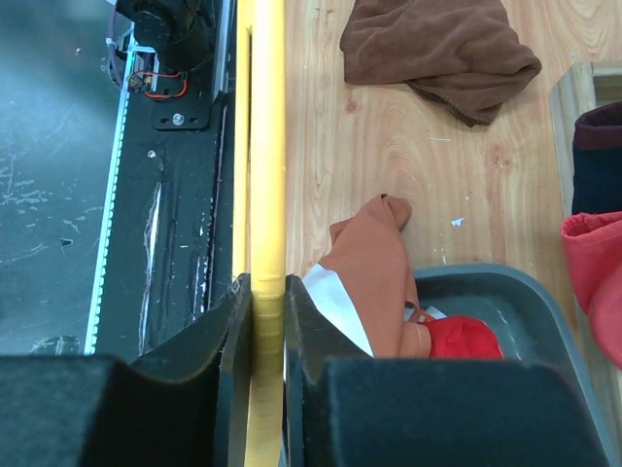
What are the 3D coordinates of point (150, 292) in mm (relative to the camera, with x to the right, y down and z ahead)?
(-176, 64, 447)

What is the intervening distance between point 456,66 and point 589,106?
0.421ft

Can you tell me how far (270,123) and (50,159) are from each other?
48.4 cm

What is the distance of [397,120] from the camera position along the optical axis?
472 millimetres

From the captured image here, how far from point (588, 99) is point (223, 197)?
0.379 metres

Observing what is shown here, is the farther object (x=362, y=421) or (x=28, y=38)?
(x=28, y=38)

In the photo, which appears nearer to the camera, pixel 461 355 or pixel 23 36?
pixel 461 355

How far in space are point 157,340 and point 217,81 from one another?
307 mm

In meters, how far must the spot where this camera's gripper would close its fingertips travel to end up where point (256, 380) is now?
0.038

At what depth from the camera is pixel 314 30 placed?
50.6cm

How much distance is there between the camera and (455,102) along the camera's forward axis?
441 mm

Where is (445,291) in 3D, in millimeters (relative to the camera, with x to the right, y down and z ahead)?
(126, 54, 400)

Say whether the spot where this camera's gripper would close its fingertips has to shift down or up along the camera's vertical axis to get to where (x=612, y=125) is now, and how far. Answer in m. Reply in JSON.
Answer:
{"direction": "up", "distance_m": 0.085}

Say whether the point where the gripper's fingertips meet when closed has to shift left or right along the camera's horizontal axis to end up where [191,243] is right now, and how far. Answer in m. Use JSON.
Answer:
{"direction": "left", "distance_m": 0.118}

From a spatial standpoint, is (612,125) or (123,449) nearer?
(123,449)

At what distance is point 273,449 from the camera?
0.395 ft

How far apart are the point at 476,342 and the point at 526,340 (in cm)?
9.5

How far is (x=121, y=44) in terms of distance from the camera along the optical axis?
20.11 inches

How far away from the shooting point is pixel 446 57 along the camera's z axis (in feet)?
1.429

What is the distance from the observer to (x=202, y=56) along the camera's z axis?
481 millimetres

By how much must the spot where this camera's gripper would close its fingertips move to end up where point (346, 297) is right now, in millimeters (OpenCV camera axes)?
(43, 34, 199)

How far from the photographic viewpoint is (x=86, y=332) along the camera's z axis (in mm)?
441

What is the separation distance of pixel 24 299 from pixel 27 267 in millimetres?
37

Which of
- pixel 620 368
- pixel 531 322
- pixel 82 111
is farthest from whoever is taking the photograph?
pixel 82 111

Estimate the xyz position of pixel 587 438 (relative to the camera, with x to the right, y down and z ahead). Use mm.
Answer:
(21, 15, 32)

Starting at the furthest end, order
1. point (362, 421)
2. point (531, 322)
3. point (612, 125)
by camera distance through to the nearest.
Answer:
point (531, 322) → point (612, 125) → point (362, 421)

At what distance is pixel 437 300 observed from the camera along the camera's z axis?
0.410 metres
